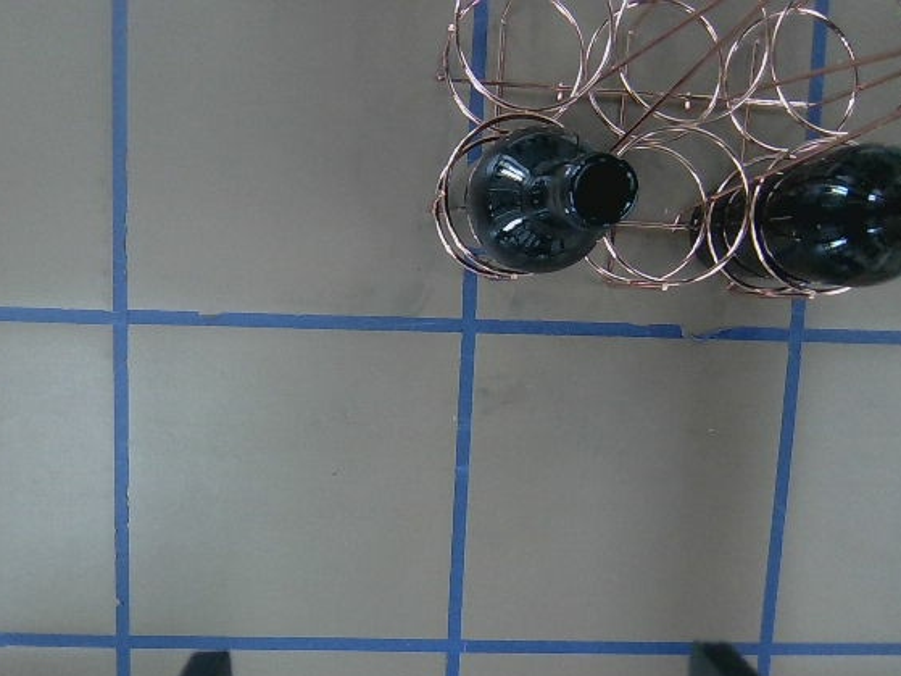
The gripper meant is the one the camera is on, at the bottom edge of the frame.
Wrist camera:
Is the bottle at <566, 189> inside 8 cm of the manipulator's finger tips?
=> No.
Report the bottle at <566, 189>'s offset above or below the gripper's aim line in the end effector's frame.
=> Up by 12.0 cm.
